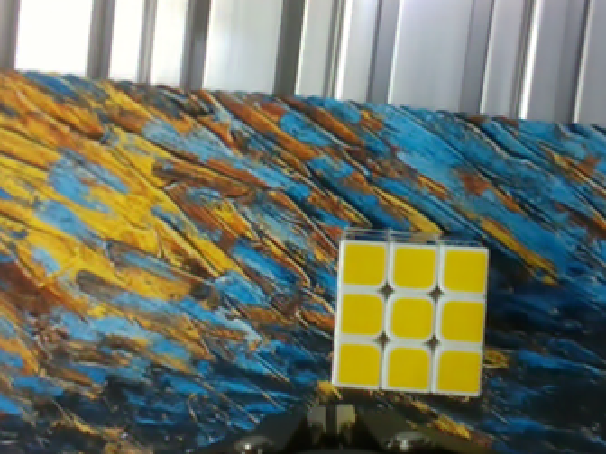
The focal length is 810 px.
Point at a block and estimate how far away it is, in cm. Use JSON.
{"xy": [406, 373], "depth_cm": 33.6}
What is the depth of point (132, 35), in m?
0.346
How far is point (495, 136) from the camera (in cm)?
34.4
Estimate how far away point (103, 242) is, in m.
0.345
